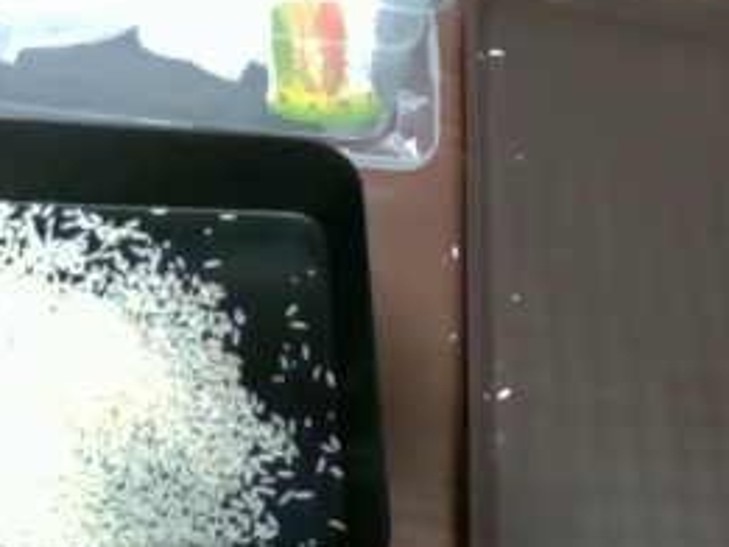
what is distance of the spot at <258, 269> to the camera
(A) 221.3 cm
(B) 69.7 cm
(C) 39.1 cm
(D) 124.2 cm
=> (C) 39.1 cm
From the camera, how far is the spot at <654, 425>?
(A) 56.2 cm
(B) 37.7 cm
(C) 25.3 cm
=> (B) 37.7 cm
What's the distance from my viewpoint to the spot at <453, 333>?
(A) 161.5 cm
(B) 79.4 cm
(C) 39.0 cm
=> (C) 39.0 cm
